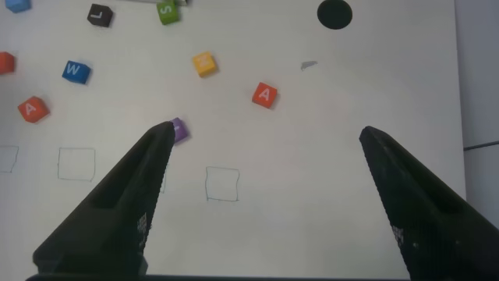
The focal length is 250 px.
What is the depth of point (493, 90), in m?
0.35
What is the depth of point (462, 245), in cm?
6.5
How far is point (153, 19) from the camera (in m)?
0.43
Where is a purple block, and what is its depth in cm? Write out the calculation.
Position in the image: (181, 131)
Opposite edges: (172, 119), (182, 139)
Size in pixels = sqrt((182 - 172)^2 + (139 - 119)^2) = 22 px
Real size ≈ 3.3 cm
Distance from the camera = focal length * real size / size in pixels = 250 * 3.3 / 22 = 37.5 cm
